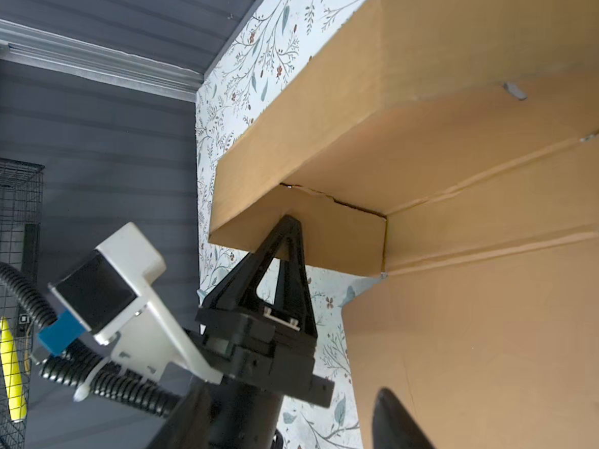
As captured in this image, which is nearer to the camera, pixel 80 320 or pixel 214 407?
pixel 80 320

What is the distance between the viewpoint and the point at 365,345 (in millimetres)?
314

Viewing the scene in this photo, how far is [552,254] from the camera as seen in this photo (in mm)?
195

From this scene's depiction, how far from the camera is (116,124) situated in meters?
0.66

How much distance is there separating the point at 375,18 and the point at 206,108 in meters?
0.60

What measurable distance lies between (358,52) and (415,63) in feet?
0.07

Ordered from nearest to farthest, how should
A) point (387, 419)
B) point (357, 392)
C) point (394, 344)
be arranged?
point (387, 419) < point (394, 344) < point (357, 392)

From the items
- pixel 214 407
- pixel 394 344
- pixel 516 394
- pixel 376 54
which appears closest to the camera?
pixel 376 54

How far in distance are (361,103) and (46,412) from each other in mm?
701

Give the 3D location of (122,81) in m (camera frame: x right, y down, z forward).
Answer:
(-0.353, -0.268, 0.668)

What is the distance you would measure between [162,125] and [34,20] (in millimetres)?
252

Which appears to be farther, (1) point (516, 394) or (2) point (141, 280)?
(1) point (516, 394)

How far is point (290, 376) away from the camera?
0.18 meters

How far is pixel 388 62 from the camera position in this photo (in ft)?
0.35

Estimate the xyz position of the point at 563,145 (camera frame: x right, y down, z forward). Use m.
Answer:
(0.144, -0.041, 0.189)

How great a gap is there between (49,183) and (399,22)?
0.67 m

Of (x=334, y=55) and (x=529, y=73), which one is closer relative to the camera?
(x=529, y=73)

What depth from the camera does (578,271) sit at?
0.19 metres

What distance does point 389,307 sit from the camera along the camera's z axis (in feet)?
0.96

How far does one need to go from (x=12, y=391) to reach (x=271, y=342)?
1.429ft

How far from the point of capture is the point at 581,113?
16.4 cm

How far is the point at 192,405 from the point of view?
3.24 inches

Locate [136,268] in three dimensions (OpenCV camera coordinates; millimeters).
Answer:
(-82, 20, 171)
